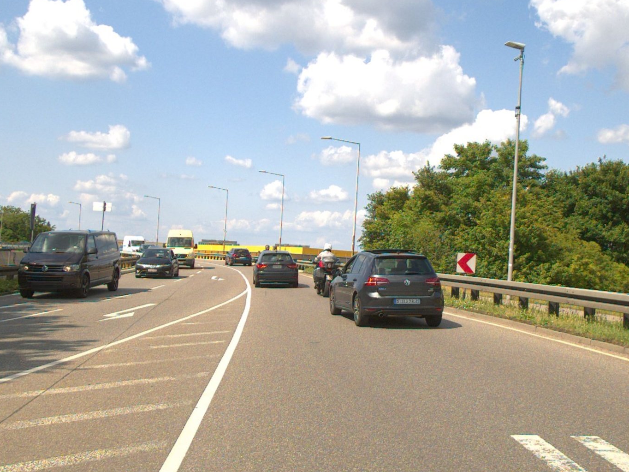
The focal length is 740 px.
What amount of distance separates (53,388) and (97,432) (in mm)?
2277

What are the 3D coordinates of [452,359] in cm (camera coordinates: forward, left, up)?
(1052, -195, -166)

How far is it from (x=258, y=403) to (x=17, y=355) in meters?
4.73

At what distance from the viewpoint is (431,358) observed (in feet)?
34.3

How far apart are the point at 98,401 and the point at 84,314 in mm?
10122

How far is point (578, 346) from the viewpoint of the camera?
12209 millimetres

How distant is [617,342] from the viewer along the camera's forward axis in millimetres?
11805

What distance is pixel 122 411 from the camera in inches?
274

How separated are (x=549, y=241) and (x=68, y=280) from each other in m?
23.7

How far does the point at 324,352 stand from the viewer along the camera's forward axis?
35.7ft

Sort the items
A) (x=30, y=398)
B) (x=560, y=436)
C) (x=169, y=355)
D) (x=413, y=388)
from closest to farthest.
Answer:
(x=560, y=436) < (x=30, y=398) < (x=413, y=388) < (x=169, y=355)

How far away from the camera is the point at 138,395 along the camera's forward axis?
771cm

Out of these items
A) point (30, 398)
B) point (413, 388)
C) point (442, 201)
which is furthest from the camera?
point (442, 201)

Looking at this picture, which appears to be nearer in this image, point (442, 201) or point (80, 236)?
point (80, 236)

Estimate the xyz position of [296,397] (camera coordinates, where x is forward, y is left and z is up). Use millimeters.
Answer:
(7691, 185, -1596)

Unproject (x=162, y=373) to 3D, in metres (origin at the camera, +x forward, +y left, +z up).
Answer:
(9.03, 1.85, -1.60)

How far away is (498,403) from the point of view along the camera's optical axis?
747 cm

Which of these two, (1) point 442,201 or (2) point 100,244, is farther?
(1) point 442,201

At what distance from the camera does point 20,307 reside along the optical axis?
751 inches

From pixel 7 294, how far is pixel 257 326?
12.1 metres

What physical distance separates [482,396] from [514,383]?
1.11m

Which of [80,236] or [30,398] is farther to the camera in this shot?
[80,236]

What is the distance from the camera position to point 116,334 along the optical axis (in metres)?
13.1
